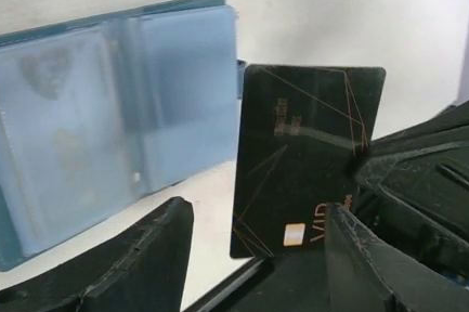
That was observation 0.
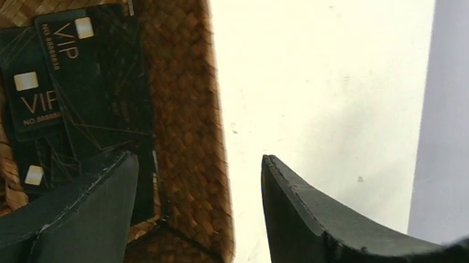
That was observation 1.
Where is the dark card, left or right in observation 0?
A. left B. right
B.

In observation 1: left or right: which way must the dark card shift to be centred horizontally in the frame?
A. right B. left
A.

